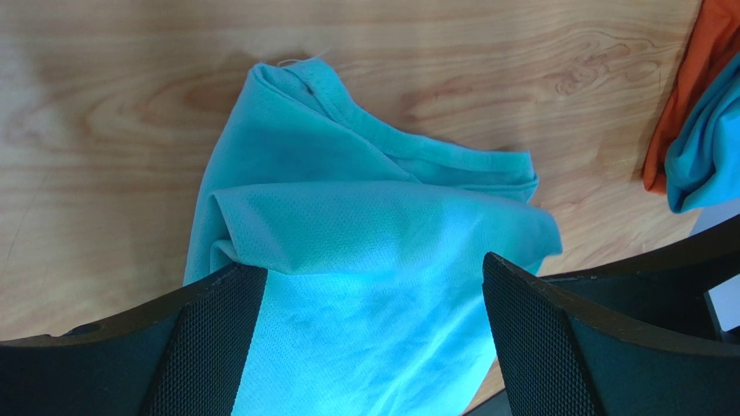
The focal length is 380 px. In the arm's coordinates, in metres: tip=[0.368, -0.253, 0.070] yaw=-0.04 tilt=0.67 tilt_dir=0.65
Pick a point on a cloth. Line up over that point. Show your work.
Cloth: pixel (365, 216)
Spot straight below the gripper: (365, 251)
Offset right in the picture ≈ 0.002 m
Offset up in the picture ≈ 0.013 m
Picture right, in the arm's axes = (cos(yaw), sin(yaw)) = (cos(-0.04), sin(-0.04)) = (0.999, -0.040)
Picture up, in the arm's axes = (-sin(yaw), cos(yaw)) = (0.040, 0.999)
Move = offset right · picture right + offset up · picture up = 0.002 · (0.999, -0.040) + 0.013 · (0.040, 0.999) = (0.003, 0.013) m
Target = tip + move = (0.368, -0.253) + (0.003, 0.013) = (0.371, -0.240) m
Length of the move = √(0.003² + 0.013²) = 0.013 m
Lined up before moving (within 0.02 m)? 0.013 < 0.02, so yes
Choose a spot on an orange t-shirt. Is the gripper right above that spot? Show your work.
Orange t-shirt: pixel (686, 95)
Spot straight below the gripper: (365, 251)
Offset right in the picture ≈ 0.355 m
Offset up in the picture ≈ 0.028 m
Picture right, in the arm's axes = (cos(yaw), sin(yaw)) = (cos(-0.04), sin(-0.04)) = (0.999, -0.040)
Picture up, in the arm's axes = (-sin(yaw), cos(yaw)) = (0.040, 0.999)
Move = offset right · picture right + offset up · picture up = 0.355 · (0.999, -0.040) + 0.028 · (0.040, 0.999) = (0.356, 0.014) m
Target = tip + move = (0.368, -0.253) + (0.356, 0.014) = (0.724, -0.239) m
Length of the move = √(0.356² + 0.014²) = 0.356 m
Lined up (within 0.02 m)? 0.356 ≥ 0.02, so no
